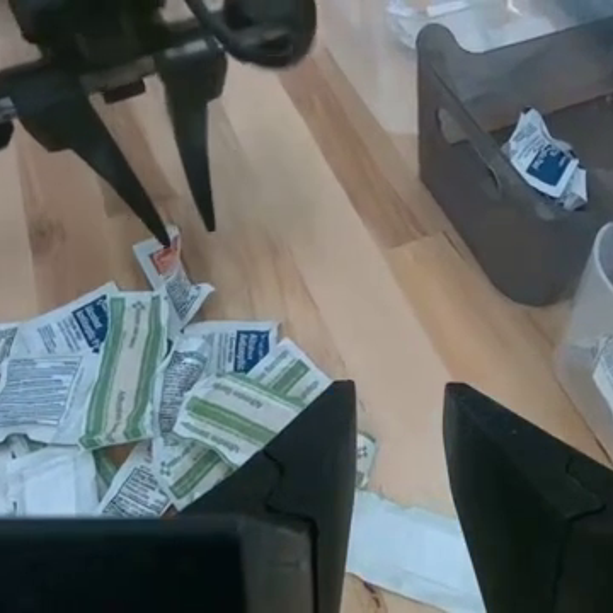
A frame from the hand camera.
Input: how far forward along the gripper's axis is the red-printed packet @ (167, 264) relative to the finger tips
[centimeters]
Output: Projected onto the approach axis, the distance from the fingertips to the red-printed packet @ (167, 264) comes to 18.8 centimeters.
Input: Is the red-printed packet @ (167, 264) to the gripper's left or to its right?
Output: From the hand's current position, the red-printed packet @ (167, 264) is to the left.
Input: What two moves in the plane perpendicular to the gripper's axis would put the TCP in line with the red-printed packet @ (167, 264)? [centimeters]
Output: To line the gripper up with the red-printed packet @ (167, 264) in its own frame, it should move 10.7 centimeters to the left and 2.5 centimeters down.
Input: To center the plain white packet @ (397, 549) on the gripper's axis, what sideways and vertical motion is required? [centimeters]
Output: The alignment correction needed for the plain white packet @ (397, 549) in the end effector's frame is 0.9 centimeters to the right and 11.1 centimeters down.
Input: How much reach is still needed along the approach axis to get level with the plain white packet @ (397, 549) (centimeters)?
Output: The along-axis distance from the fingertips to the plain white packet @ (397, 549) works out to 7.7 centimeters.
